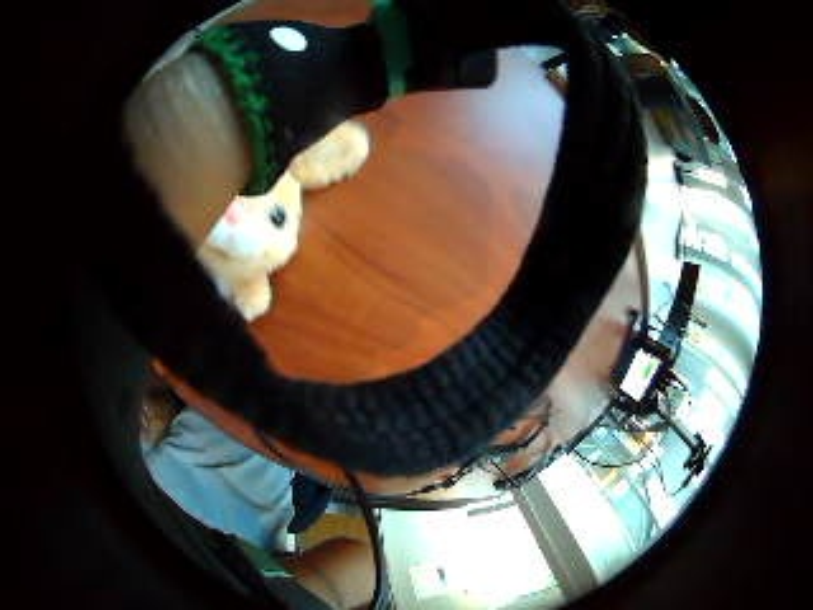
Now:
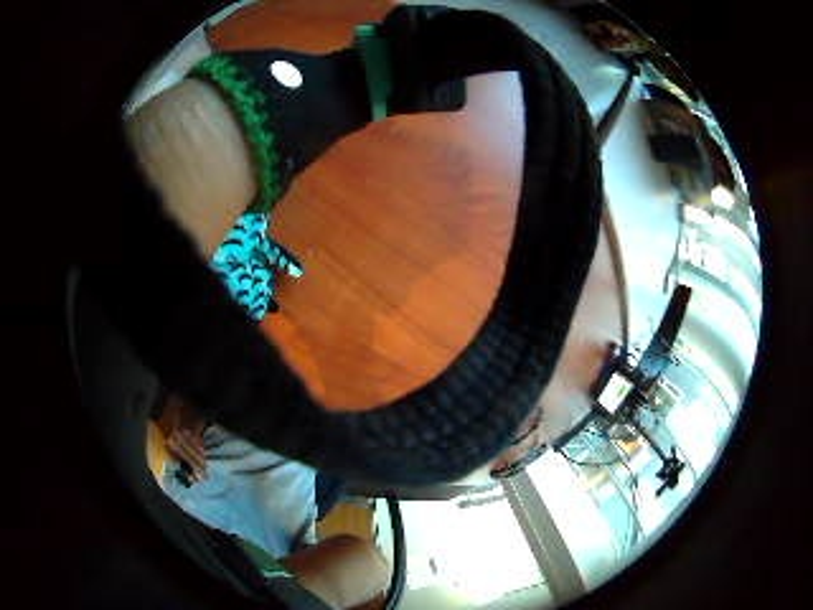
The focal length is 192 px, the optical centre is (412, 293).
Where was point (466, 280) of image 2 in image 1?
[402, 179]
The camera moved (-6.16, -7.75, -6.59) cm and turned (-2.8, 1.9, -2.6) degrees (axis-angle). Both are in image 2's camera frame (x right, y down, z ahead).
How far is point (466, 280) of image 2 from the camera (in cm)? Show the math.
Match in image 1: (402, 179)
Lens distortion: too large to triangulate
Depth ≈ 18.9 cm
